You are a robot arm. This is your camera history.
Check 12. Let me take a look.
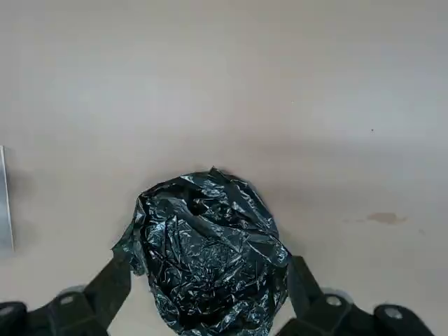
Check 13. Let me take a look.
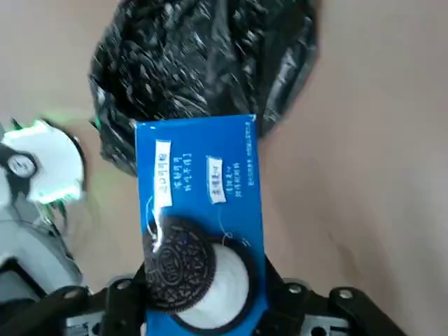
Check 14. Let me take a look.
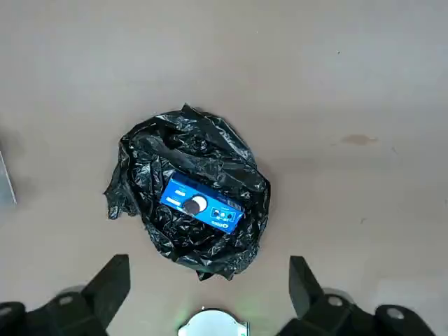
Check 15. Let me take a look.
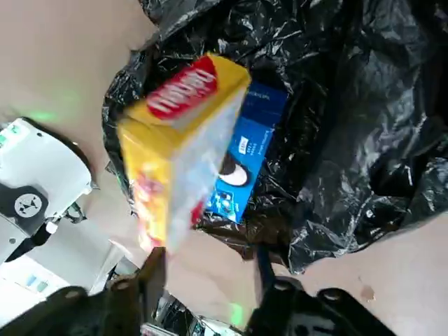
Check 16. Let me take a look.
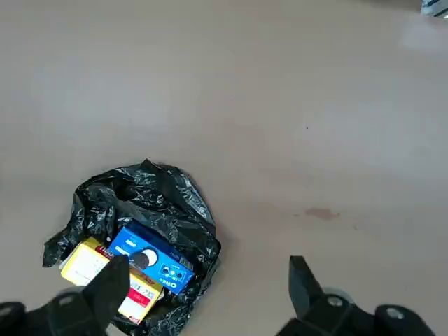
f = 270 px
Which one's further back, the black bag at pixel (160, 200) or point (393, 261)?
point (393, 261)
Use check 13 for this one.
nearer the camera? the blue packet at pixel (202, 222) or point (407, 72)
the blue packet at pixel (202, 222)
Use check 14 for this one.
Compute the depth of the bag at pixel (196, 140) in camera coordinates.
about 20.5 inches
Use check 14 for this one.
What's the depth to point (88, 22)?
about 20.9 inches
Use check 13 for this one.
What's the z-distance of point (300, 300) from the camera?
about 3.9 inches
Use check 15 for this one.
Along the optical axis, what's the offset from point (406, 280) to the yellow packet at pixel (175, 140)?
about -10.7 inches
